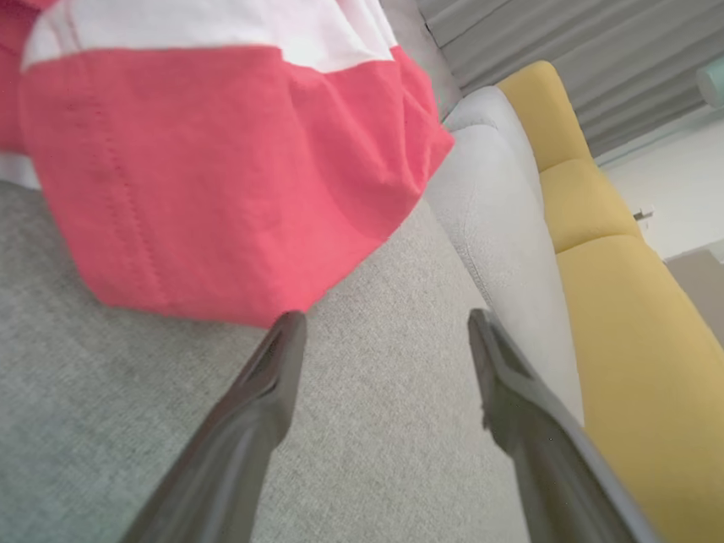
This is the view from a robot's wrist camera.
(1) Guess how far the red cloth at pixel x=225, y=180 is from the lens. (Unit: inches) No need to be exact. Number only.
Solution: 4
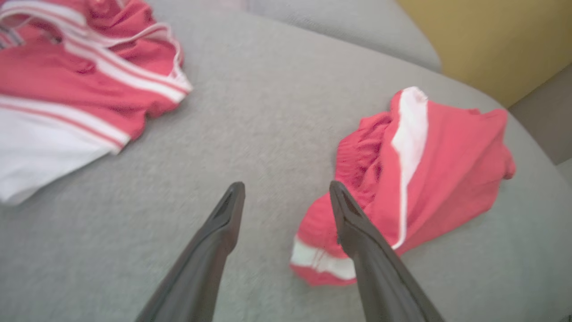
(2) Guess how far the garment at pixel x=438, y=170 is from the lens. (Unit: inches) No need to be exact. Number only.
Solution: 8
